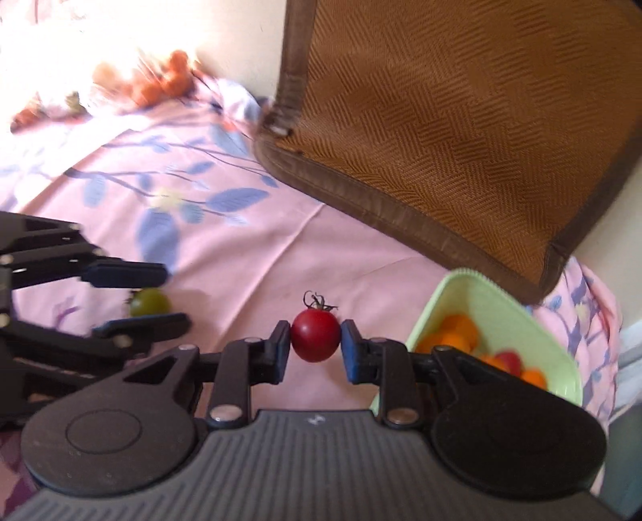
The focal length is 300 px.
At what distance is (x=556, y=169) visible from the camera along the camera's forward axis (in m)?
0.201

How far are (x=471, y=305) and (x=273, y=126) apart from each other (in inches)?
10.53

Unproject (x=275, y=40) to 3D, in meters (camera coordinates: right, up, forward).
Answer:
(-0.042, 0.238, 0.265)

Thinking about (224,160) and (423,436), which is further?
(224,160)

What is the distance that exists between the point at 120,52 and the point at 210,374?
410 mm

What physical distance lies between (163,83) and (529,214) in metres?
0.456

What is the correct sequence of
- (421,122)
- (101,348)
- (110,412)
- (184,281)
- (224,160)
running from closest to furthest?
(110,412), (101,348), (184,281), (421,122), (224,160)

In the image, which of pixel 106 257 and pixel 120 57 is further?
pixel 120 57

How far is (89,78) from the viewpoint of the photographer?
233mm

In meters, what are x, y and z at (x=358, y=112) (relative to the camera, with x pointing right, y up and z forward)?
(0.046, 0.146, 0.276)

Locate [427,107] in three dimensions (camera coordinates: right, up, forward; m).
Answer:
(0.104, 0.136, 0.236)

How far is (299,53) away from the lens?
257mm

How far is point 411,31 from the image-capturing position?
19.3 cm

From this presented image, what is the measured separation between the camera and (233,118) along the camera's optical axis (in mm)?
305

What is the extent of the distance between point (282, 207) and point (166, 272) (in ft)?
0.365

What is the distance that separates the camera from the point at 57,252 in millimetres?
118

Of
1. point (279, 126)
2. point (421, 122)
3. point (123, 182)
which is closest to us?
point (123, 182)

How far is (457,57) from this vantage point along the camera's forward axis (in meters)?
0.189

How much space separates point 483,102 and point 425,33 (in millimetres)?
78

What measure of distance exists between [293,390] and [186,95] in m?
0.370

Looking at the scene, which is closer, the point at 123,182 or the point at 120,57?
the point at 123,182

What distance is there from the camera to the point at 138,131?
26.8 cm

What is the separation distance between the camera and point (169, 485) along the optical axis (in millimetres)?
34
